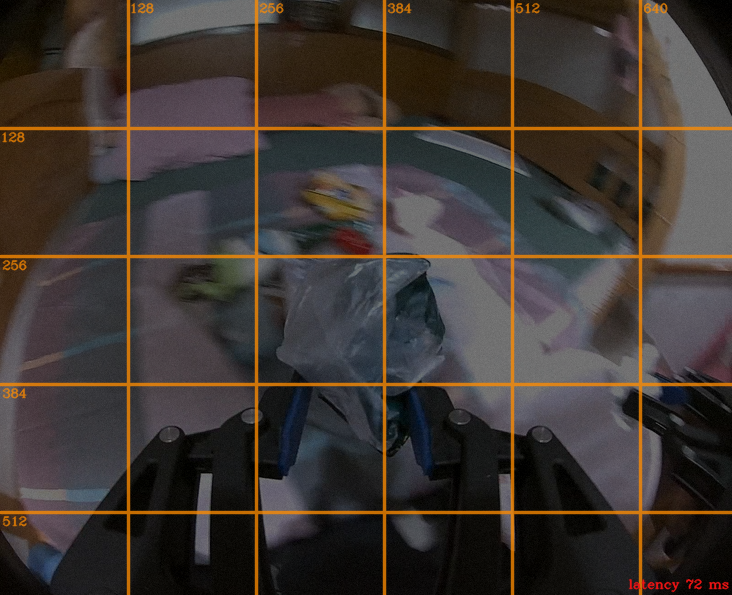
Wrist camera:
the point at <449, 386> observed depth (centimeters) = 29.6
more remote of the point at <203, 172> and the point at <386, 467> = point at <203, 172>
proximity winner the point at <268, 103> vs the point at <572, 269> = point at <572, 269>
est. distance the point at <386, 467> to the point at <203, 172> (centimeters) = 76.6
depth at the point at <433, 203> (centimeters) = 50.5
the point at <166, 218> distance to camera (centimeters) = 46.3
